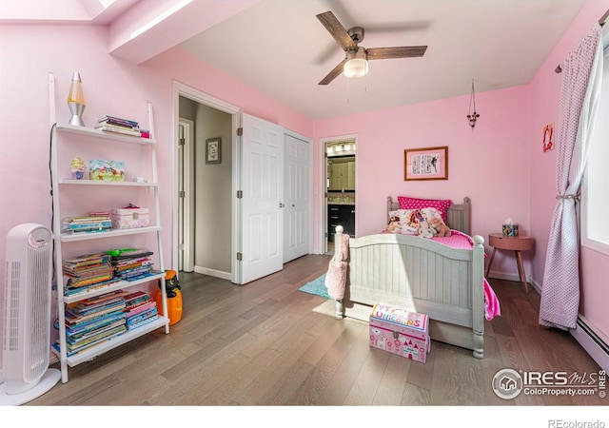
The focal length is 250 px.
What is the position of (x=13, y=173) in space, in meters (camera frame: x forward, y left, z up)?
(1.49, 1.73, 0.24)

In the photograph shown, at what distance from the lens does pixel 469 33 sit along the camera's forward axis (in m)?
2.19

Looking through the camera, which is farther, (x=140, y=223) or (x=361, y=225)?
(x=361, y=225)

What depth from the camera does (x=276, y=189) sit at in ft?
11.8

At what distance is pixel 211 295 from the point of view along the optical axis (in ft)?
9.04

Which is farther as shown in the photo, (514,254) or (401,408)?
(514,254)

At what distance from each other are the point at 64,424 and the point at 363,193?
158 inches

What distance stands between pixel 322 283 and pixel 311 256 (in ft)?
5.08

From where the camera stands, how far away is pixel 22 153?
4.99 ft

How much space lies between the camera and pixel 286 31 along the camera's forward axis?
2174 mm

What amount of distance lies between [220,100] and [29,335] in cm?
251

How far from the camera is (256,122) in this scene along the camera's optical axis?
3230 mm

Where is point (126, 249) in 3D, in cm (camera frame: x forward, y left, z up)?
(194, 138, -28)

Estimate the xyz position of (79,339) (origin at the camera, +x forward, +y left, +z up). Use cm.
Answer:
(155, 139, -77)

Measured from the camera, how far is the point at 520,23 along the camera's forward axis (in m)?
2.06

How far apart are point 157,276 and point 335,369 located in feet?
4.81

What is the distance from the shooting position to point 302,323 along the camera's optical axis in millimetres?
2154

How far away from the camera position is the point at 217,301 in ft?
8.47

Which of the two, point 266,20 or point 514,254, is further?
point 514,254

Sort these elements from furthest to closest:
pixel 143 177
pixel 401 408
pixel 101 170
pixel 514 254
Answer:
pixel 514 254, pixel 143 177, pixel 101 170, pixel 401 408

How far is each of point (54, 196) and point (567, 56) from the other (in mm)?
3826

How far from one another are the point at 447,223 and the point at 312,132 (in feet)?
9.17

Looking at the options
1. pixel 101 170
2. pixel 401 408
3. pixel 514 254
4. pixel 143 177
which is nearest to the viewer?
pixel 401 408
